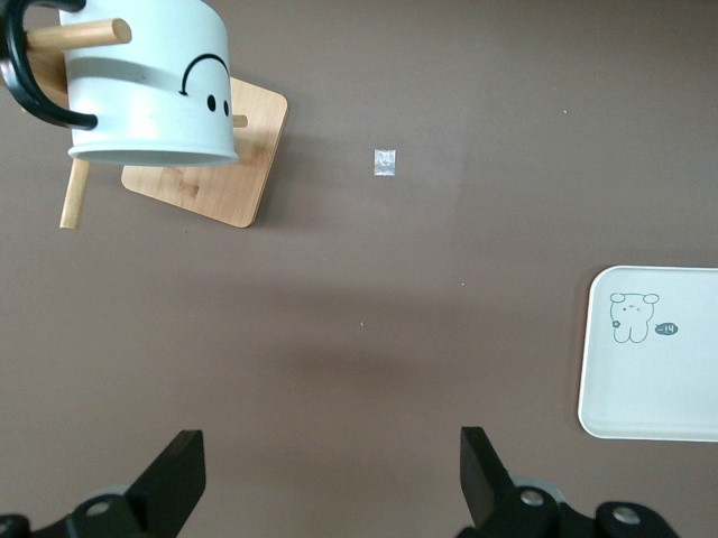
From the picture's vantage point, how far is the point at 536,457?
0.554 metres

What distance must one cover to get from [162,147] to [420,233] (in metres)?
0.338

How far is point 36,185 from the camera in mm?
515

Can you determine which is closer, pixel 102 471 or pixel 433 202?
pixel 433 202

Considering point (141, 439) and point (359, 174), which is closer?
point (359, 174)

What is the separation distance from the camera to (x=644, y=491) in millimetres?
558

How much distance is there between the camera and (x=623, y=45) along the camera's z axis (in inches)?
19.18

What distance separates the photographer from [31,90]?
19.6cm

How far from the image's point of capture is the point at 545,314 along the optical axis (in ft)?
1.737

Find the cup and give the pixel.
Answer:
(153,84)

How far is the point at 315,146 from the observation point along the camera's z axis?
0.506 metres

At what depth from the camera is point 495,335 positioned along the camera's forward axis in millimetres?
534

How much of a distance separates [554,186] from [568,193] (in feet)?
0.059

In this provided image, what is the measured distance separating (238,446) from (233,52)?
0.480 meters

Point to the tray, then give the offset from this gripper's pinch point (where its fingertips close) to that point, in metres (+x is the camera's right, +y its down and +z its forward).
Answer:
(656, 381), offset (0.378, 0.072, 0.374)

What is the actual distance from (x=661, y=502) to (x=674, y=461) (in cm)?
5.9

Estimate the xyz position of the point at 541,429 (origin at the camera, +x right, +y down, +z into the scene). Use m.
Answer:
(0.227, 0.198, 0.549)

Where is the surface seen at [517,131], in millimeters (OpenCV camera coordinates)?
(180, -165, 501)
